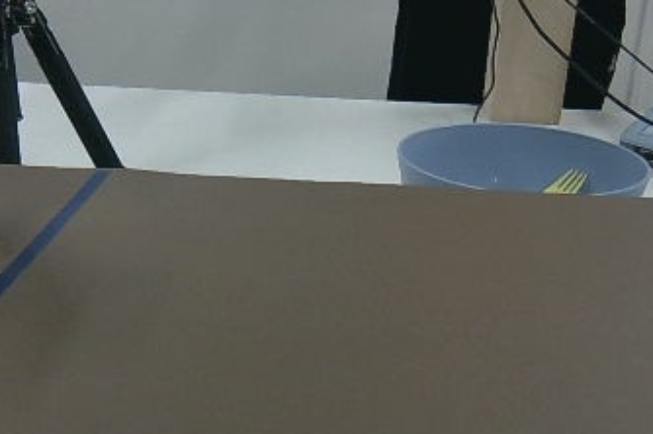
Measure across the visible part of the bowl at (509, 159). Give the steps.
Physical span ≈ 19.5 cm
Edge pixels: (399, 152), (645, 163)
Span in the image = √((645 − 399)² + (163 − 152)²) = 246 px
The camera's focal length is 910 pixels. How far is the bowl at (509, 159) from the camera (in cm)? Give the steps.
Depth = focal length × physical span ÷ span in the image = 910 × 19.5 ÷ 246 = 72.1 cm
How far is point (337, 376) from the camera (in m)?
0.389
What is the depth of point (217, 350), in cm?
40.4
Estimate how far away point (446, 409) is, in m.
0.369
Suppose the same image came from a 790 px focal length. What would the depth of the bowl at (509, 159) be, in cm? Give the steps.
Depth = focal length × physical span ÷ span in the image = 790 × 19.5 ÷ 246 = 62.6 cm
